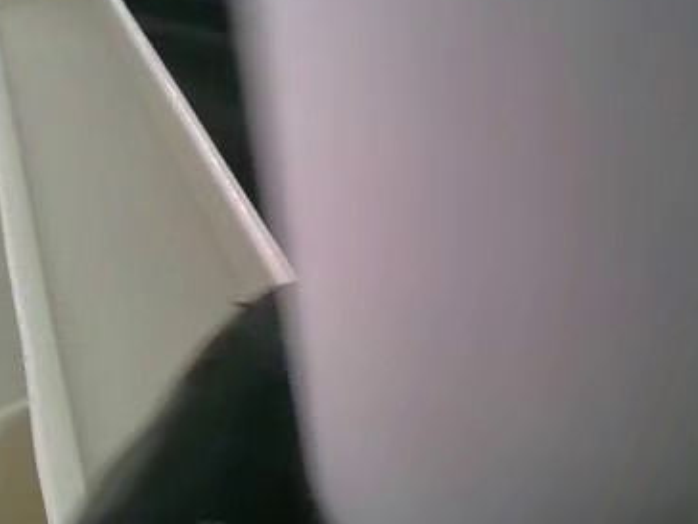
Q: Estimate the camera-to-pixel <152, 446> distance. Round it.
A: Around 6 cm.
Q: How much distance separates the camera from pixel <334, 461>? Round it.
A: Approximately 6 cm.
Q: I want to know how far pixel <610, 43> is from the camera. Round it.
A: It's 5 cm away.
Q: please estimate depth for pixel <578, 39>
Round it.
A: 5 cm, roughly.
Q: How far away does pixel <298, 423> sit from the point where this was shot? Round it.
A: About 6 cm.
